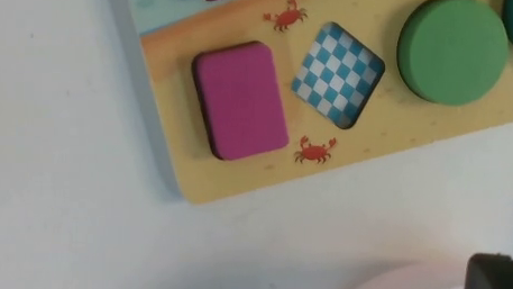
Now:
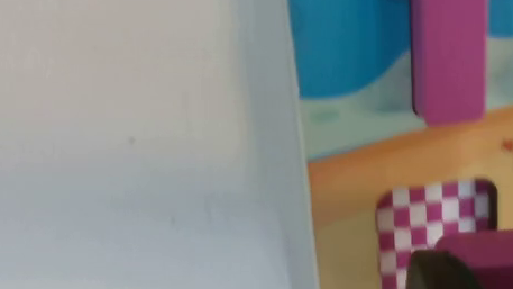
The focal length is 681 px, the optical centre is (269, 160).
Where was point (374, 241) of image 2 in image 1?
[195, 92]
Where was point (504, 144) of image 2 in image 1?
[264, 17]
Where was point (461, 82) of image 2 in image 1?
out of view
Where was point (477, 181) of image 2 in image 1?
[255, 45]
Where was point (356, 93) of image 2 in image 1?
out of view
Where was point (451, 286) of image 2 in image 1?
on the gripper
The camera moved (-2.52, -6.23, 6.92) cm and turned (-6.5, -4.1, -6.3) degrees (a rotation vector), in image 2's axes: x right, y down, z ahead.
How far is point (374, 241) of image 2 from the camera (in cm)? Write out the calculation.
Same point in image 1: (195, 92)
Lens distortion: small
With the camera's turn undone = (195, 92) rotated by (6.5, 4.1, 6.3) degrees = (255, 8)
Parallax in y = 8 - 241 = -233 px
Pixels from centre = 8 - 160 = -152 px
Depth = (focal length * move down - pixels from centre * move ahead) / parallax = (681 * (-6.23) - (-152) * 6.92) / (-233) = (-4242.63 - (-1051.84)) / (-233) = -3190.79 / (-233) = 13.7 cm
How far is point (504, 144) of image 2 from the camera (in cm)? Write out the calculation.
Same point in image 1: (264, 17)
Lens distortion: small
With the camera's turn undone = (264, 17) rotated by (6.5, 4.1, 6.3) degrees = (334, -63)
Parallax in y = -63 - 144 = -207 px
Pixels from centre = -63 - 160 = -223 px
Depth = (focal length * move down - pixels from centre * move ahead) / parallax = (681 * (-6.23) - (-223) * 6.92) / (-207) = (-4242.63 - (-1543.16)) / (-207) = -2699.47 / (-207) = 13.0 cm
